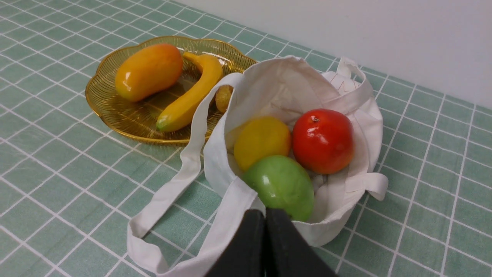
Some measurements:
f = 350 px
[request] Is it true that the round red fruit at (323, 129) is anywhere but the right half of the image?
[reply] No
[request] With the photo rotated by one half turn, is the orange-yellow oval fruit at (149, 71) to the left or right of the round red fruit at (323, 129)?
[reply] Right
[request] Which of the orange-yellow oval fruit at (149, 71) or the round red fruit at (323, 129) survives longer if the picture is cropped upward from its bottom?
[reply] The orange-yellow oval fruit
